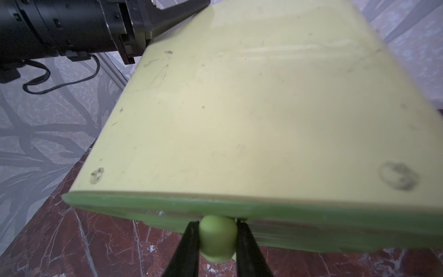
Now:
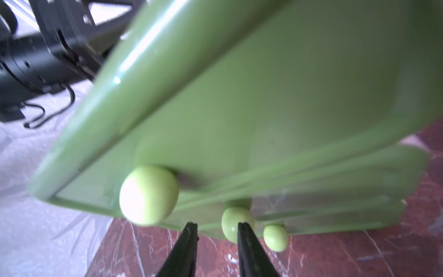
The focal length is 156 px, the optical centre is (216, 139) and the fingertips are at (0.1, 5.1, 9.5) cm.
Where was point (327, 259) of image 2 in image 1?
[294, 275]
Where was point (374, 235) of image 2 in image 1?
[326, 260]
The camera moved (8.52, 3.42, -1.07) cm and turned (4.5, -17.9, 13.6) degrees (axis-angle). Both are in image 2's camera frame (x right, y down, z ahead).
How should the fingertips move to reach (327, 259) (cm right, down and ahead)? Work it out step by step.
In image 1: (294, 275)
Lens distortion: small
Without the rotation = (294, 275) rotated by (-4.5, 17.9, -13.6) degrees = (430, 308)
Parallax in x = 430 - 327 = 103 px
Pixels from centre = 430 - 216 = 214 px
Depth = (focal length · move right - pixels from centre · move ahead) / parallax = (156 · 8.52 - 214 · (-1.07)) / 103 = (1329.12 - (-228.98)) / 103 = 1558.1 / 103 = 15.1 cm
Right of the camera ≈ 10.9 cm
Down from the camera ≈ 10.9 cm
Offset = (right, down, depth) - fingertips = (10.9, 10.9, 15.1) - (0.1, 5.1, 9.5) = (10.8, 5.8, 5.6) cm
Between the fingers? no
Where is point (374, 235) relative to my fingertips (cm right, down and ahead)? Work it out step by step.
In image 1: (326, 260)
Lens distortion: small
Without the rotation = (326, 260) rotated by (-4.5, 17.9, -13.6) degrees = (487, 287)
Parallax in x = 487 - 374 = 113 px
Pixels from centre = 487 - 216 = 271 px
Depth = (focal length · move right - pixels from centre · move ahead) / parallax = (156 · 8.52 - 271 · (-1.07)) / 113 = (1329.12 - (-289.97)) / 113 = 1619.09 / 113 = 14.3 cm
Right of the camera ≈ 14.6 cm
Down from the camera ≈ 8.2 cm
Offset = (right, down, depth) - fingertips = (14.6, 8.2, 14.3) - (0.1, 5.1, 9.5) = (14.5, 3.1, 4.8) cm
Between the fingers? no
